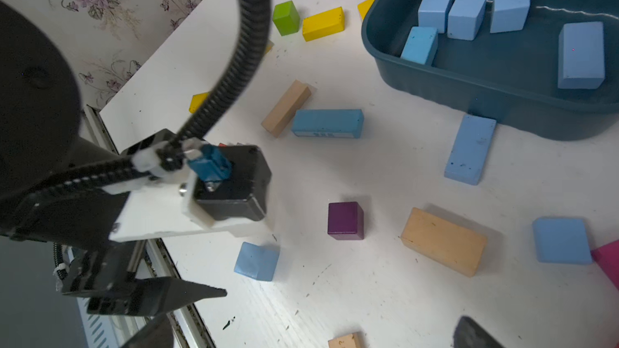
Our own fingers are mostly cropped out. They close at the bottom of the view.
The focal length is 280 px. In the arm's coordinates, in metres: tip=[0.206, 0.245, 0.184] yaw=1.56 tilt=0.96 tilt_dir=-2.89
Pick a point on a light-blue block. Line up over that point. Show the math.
Light-blue block: at (580, 58)
Where the gripper would land: (385, 325)
Offset right in the picture ≈ 0.200 m
Offset up in the picture ≈ 0.205 m
Picture right, in the arm's axes = (cos(yaw), sin(yaw)) = (cos(1.56), sin(1.56)) = (0.011, 1.000)
Picture up, in the arm's axes = (-sin(yaw), cos(yaw)) = (-1.000, 0.011)
Move = offset right × picture right + offset up × picture up = 0.200 × (0.011, 1.000) + 0.205 × (-1.000, 0.011) = (-0.203, 0.202) m
Target = tip + move = (0.206, 0.245) + (-0.203, 0.202) = (0.003, 0.447) m
Length of the move = √((-0.203)² + 0.202²) = 0.286 m
Lined up already (within 0.02 m)? 0.286 ≥ 0.02, so no
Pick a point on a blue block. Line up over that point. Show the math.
Blue block: at (476, 132)
Where the gripper would land: (385, 325)
Offset right in the picture ≈ 0.103 m
Offset up in the picture ≈ 0.155 m
Picture right, in the arm's axes = (cos(yaw), sin(yaw)) = (cos(1.56), sin(1.56)) = (0.011, 1.000)
Picture up, in the arm's axes = (-sin(yaw), cos(yaw)) = (-1.000, 0.011)
Move = offset right × picture right + offset up × picture up = 0.103 × (0.011, 1.000) + 0.155 × (-1.000, 0.011) = (-0.154, 0.105) m
Target = tip + move = (0.206, 0.245) + (-0.154, 0.105) = (0.052, 0.350) m
Length of the move = √((-0.154)² + 0.105²) = 0.186 m
Lined up already (within 0.02 m)? 0.186 ≥ 0.02, so no
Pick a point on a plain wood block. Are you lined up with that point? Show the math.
Plain wood block: at (437, 238)
Where the gripper would land: (385, 325)
Offset right in the picture ≈ 0.052 m
Offset up in the picture ≈ 0.061 m
Picture right, in the arm's axes = (cos(yaw), sin(yaw)) = (cos(1.56), sin(1.56)) = (0.011, 1.000)
Picture up, in the arm's axes = (-sin(yaw), cos(yaw)) = (-1.000, 0.011)
Move = offset right × picture right + offset up × picture up = 0.052 × (0.011, 1.000) + 0.061 × (-1.000, 0.011) = (-0.060, 0.053) m
Target = tip + move = (0.206, 0.245) + (-0.060, 0.053) = (0.146, 0.298) m
Length of the move = √((-0.060)² + 0.053²) = 0.080 m
Lined up (within 0.02 m)? 0.080 ≥ 0.02, so no
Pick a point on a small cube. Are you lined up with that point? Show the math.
Small cube: at (256, 264)
Where the gripper would land: (385, 325)
Offset right in the picture ≈ -0.120 m
Offset up in the picture ≈ 0.051 m
Picture right, in the arm's axes = (cos(yaw), sin(yaw)) = (cos(1.56), sin(1.56)) = (0.011, 1.000)
Picture up, in the arm's axes = (-sin(yaw), cos(yaw)) = (-1.000, 0.011)
Move = offset right × picture right + offset up × picture up = -0.120 × (0.011, 1.000) + 0.051 × (-1.000, 0.011) = (-0.052, -0.119) m
Target = tip + move = (0.206, 0.245) + (-0.052, -0.119) = (0.154, 0.126) m
Length of the move = √((-0.052)² + (-0.119)²) = 0.130 m
Lined up (within 0.02 m)? 0.130 ≥ 0.02, so no
